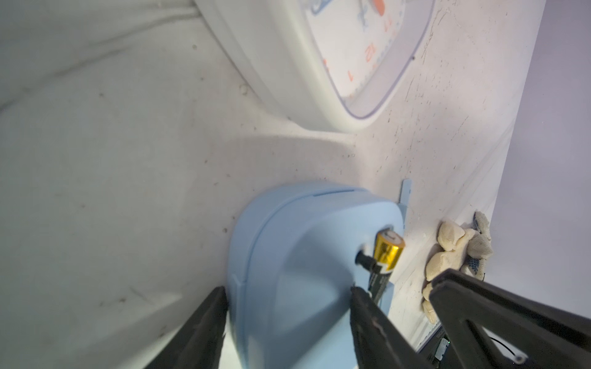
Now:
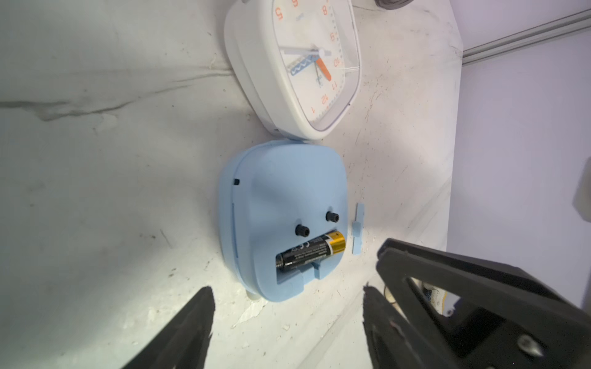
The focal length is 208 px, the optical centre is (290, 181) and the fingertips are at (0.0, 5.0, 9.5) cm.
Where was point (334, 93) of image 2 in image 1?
[387, 38]
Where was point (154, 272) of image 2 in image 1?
[134, 339]
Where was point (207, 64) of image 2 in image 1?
[153, 0]
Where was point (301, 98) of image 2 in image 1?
[332, 60]
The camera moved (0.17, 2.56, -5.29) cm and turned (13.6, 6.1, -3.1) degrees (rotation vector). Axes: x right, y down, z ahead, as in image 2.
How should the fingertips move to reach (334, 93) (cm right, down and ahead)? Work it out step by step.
Same point in image 1: (387, 38)
Lens distortion: small
Without the rotation = (387, 38) rotated by (-13.6, -6.1, 3.1) degrees = (357, 109)
Disparity in x = 357 - 334 = 23 px
Pixels from centre = 357 - 290 = 67 px
Depth = (focal length * move right - pixels from centre * move ahead) / disparity = (208 * 0.17 - 67 * (-5.29)) / 23 = (35.36 - (-354.43)) / 23 = 389.79 / 23 = 16.9 cm
Right of the camera ~ 3.6 cm
Down from the camera ~ -6.7 cm
Offset = (right, down, depth) - fingertips = (3.6, -6.7, 16.9) - (0.0, 5.0, 9.5) = (3.6, -11.7, 7.4) cm
If I closed now, would that point be between the fingertips? no
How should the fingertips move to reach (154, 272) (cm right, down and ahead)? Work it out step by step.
Same point in image 1: (134, 339)
Lens distortion: small
Without the rotation = (134, 339) rotated by (-13.6, -6.1, 3.1) degrees = (31, 450)
Disparity in y = 450 - 272 = 178 px
Pixels from centre = 450 - 181 = 269 px
Depth = (focal length * move down - pixels from centre * move ahead) / disparity = (208 * 2.56 - 269 * (-5.29)) / 178 = (532.48 - (-1423.01)) / 178 = 1955.49 / 178 = 11.0 cm
Right of the camera ~ -7.3 cm
Down from the camera ~ 4.5 cm
Offset = (right, down, depth) - fingertips = (-7.3, 4.5, 11.0) - (0.0, 5.0, 9.5) = (-7.3, -0.5, 1.5) cm
If I closed now, would that point be between the fingertips? no
